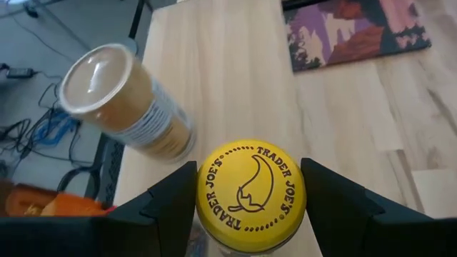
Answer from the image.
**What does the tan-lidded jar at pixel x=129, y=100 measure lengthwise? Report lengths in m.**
0.119 m.

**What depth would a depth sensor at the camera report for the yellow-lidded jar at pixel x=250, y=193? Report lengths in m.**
0.094 m.

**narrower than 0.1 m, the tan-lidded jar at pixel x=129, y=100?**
Yes.

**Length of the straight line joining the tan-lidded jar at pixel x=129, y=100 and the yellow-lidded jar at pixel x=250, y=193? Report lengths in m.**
0.106 m.

